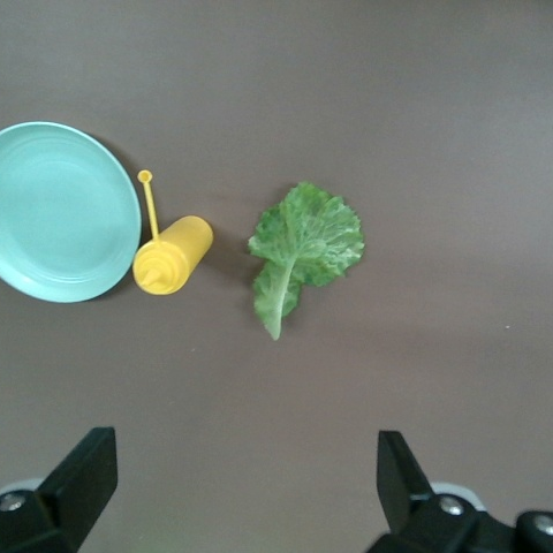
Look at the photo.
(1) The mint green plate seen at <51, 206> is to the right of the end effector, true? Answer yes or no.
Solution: No.
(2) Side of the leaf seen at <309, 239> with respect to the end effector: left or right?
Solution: Right.
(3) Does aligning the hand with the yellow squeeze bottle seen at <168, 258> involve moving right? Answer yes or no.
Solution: No.
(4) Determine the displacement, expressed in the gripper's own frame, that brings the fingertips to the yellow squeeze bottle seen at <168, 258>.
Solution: 3.1 inches to the left, 2.0 inches up, 8.4 inches forward.
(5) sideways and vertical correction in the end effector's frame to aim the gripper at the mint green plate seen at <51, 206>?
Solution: 9.7 inches to the left, 4.0 inches up.
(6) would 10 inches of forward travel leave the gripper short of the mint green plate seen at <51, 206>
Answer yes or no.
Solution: Yes.
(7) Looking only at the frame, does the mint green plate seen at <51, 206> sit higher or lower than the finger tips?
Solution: Higher.
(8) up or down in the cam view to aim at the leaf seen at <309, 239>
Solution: Up.
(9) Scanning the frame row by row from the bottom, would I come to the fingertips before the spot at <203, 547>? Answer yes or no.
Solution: No.
